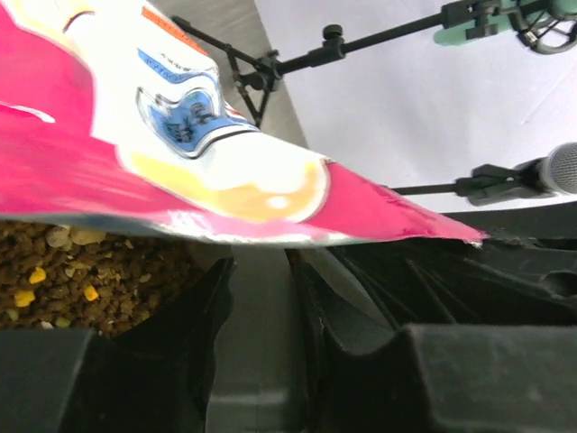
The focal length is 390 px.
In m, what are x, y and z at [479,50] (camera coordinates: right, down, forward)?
(0.249, -0.218, 0.519)

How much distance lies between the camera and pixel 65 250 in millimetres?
206

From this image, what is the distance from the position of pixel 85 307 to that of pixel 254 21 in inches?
18.78

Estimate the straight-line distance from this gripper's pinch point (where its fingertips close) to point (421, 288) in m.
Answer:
0.058

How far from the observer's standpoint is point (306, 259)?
144 mm

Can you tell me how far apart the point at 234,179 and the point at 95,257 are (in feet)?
0.537

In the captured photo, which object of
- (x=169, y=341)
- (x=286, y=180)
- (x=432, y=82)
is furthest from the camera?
(x=432, y=82)

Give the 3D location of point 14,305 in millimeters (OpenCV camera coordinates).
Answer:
(-140, 45, 190)

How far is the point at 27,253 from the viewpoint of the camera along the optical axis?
0.191 metres

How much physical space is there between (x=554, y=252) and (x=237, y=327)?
3.74 inches

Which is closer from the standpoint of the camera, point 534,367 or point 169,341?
point 534,367

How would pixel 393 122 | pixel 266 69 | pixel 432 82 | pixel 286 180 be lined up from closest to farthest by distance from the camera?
pixel 286 180 → pixel 266 69 → pixel 432 82 → pixel 393 122

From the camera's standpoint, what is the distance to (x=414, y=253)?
13.2 centimetres

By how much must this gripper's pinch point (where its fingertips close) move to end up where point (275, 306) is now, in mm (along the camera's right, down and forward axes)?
(7, 9, -31)

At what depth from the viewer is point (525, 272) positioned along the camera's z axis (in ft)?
0.380

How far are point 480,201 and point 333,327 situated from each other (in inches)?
17.32

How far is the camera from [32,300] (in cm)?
19.6

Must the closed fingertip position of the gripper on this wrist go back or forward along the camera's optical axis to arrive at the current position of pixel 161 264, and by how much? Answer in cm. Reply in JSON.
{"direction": "forward", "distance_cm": 10.1}

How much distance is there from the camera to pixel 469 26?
360 millimetres

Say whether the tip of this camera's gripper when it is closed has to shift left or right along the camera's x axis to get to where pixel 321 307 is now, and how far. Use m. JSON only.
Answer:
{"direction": "right", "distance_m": 0.019}

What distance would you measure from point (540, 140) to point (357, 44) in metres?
0.317

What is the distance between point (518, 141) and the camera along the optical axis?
1.849 ft

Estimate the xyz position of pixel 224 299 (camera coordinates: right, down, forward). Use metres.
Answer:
(-0.018, 0.023, 0.108)

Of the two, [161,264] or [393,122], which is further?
[393,122]

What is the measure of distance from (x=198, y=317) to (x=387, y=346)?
5.3 cm

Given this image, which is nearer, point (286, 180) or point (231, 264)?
point (286, 180)

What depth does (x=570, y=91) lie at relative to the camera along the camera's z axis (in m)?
0.503
